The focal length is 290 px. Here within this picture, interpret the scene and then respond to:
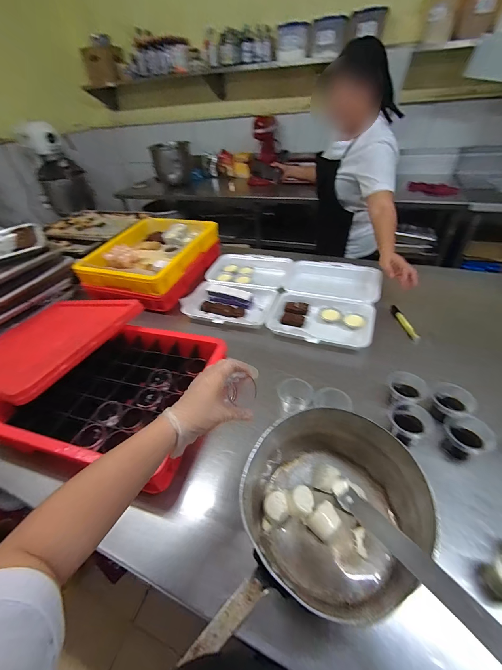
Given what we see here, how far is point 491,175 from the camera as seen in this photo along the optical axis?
194.4cm

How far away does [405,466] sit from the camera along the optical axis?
0.427m

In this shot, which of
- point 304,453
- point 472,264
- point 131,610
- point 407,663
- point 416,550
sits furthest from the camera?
point 472,264

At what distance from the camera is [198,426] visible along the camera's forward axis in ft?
1.264

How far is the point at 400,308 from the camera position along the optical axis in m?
0.879

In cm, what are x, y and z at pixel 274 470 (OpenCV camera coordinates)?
(4.2, 24.5, 52.7)

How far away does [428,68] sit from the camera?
1.665 metres

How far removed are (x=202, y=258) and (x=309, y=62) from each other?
178.6cm

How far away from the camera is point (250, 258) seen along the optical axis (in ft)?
3.690

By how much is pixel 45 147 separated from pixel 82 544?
8.669 feet

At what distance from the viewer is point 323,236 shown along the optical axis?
1.531 m

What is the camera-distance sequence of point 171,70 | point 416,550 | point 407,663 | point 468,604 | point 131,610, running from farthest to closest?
point 171,70 > point 131,610 > point 407,663 > point 416,550 > point 468,604

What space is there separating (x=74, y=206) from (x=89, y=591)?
2.501 m

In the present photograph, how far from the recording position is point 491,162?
1980mm

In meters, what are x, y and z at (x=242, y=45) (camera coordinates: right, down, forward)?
(-0.059, -1.950, 1.875)

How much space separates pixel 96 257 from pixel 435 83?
2.155 m

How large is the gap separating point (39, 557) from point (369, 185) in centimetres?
126.1

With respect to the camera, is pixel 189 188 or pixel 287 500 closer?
pixel 287 500

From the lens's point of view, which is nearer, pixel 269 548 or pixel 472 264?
pixel 269 548

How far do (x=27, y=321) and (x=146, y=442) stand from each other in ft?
2.727

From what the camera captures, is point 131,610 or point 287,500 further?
point 131,610

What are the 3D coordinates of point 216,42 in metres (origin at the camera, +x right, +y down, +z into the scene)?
(-0.244, -2.020, 1.920)

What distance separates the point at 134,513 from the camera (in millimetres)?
491
